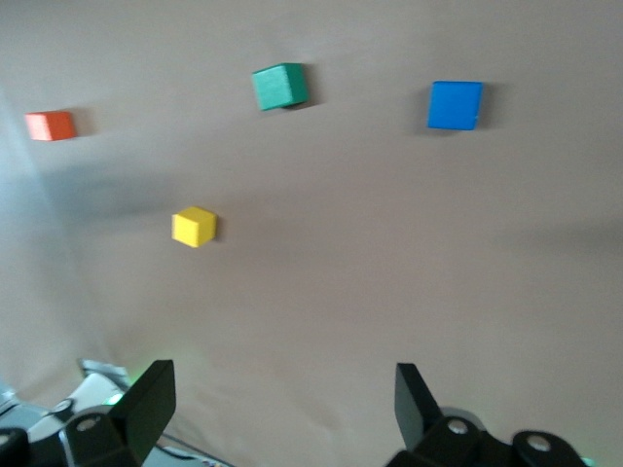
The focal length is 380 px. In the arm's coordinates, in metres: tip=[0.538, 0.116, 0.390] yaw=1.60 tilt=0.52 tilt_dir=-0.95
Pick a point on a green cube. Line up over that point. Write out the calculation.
Green cube: at (279, 85)
Spot straight below the gripper: (430, 174)
Error right in the image ~ -0.189 m
Error up in the image ~ 0.111 m
Image right, in the arm's axes = (cos(yaw), sin(yaw)) = (cos(1.60), sin(1.60)) = (-0.029, 1.000)
Image up, in the arm's axes = (-sin(yaw), cos(yaw)) = (-1.000, -0.029)
Move = error right * image right + error up * image up = -0.189 * (-0.029, 1.000) + 0.111 * (-1.000, -0.029) = (-0.106, -0.192) m
Target = tip + move = (0.538, 0.116) + (-0.106, -0.192) = (0.432, -0.076) m
Length of the move = sqrt((-0.106)**2 + (-0.192)**2) = 0.219 m
Lined up before moving (within 0.02 m)? 0.219 >= 0.02, so no
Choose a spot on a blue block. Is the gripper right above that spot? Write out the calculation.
Blue block: at (455, 99)
Spot straight below the gripper: (430, 174)
Error right in the image ~ 0.023 m
Error up in the image ~ 0.095 m
Image right, in the arm's axes = (cos(yaw), sin(yaw)) = (cos(1.60), sin(1.60)) = (-0.029, 1.000)
Image up, in the arm's axes = (-sin(yaw), cos(yaw)) = (-1.000, -0.029)
Move = error right * image right + error up * image up = 0.023 * (-0.029, 1.000) + 0.095 * (-1.000, -0.029) = (-0.096, 0.020) m
Target = tip + move = (0.538, 0.116) + (-0.096, 0.020) = (0.442, 0.136) m
Length of the move = sqrt((-0.096)**2 + 0.020**2) = 0.098 m
Lined up (within 0.02 m)? 0.098 >= 0.02, so no
